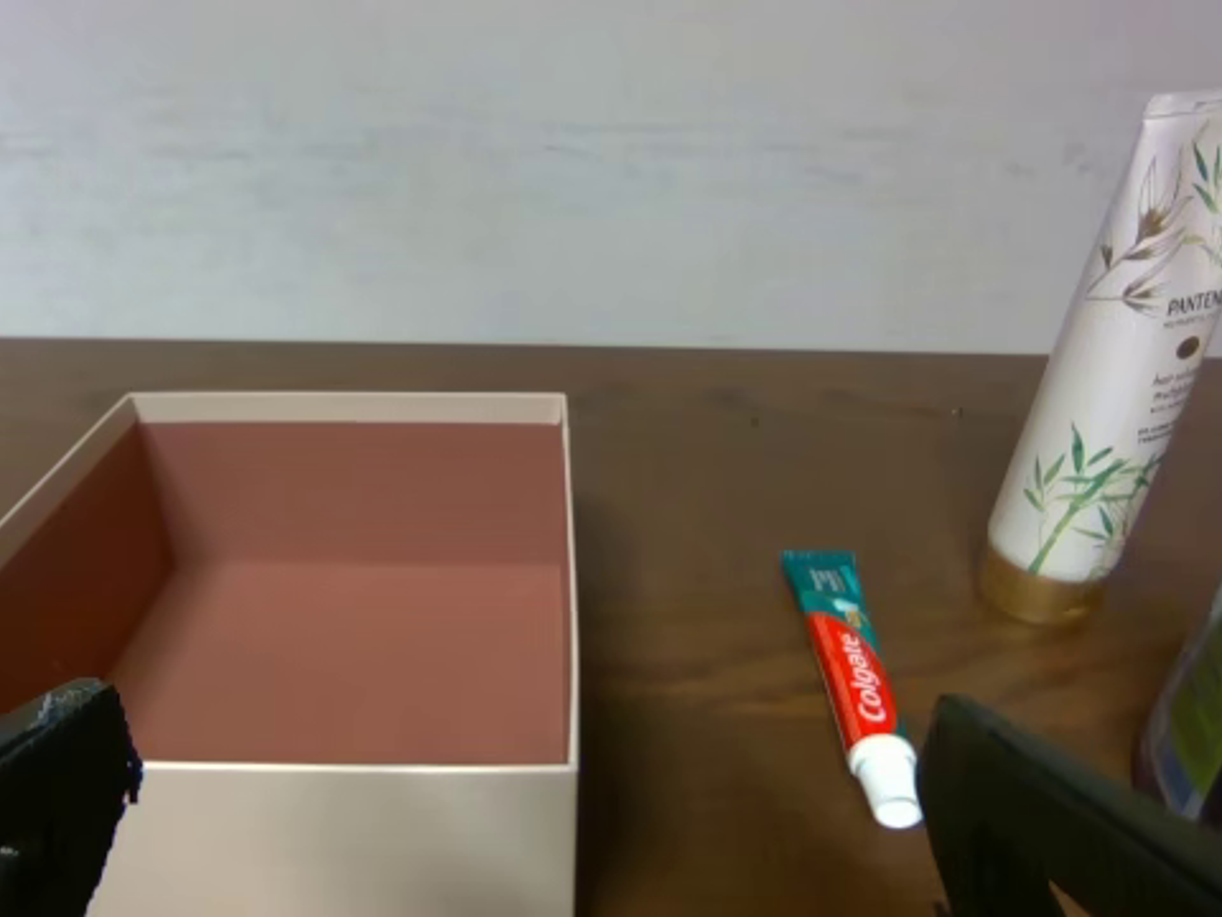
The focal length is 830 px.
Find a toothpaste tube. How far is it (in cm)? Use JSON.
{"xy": [821, 571], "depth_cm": 37.3}
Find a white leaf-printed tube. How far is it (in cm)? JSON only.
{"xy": [1162, 266], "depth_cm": 27.5}
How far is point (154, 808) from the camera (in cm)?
20.6
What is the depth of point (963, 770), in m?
0.09
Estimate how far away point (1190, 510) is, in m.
0.43
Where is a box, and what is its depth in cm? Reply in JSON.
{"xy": [278, 556], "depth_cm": 39.5}
